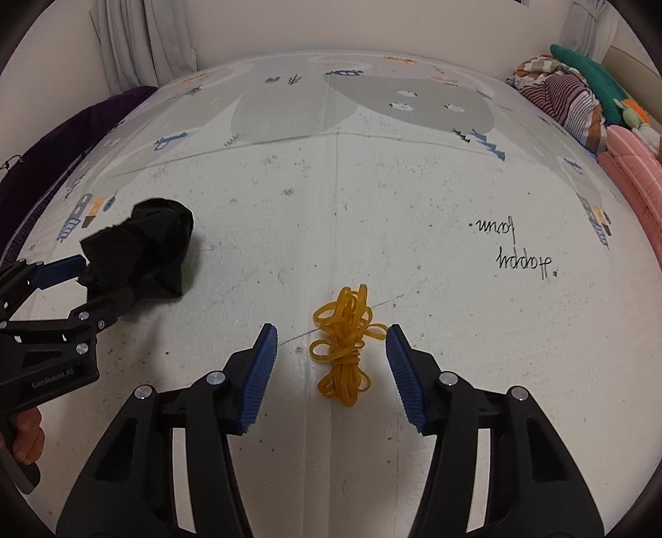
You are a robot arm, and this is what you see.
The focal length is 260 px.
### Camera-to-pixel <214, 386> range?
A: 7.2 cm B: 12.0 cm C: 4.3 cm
A

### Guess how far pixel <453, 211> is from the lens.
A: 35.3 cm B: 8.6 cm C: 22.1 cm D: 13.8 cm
C

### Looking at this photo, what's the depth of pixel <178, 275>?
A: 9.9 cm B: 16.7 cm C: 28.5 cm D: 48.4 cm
B

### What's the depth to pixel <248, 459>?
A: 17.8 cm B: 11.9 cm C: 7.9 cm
B

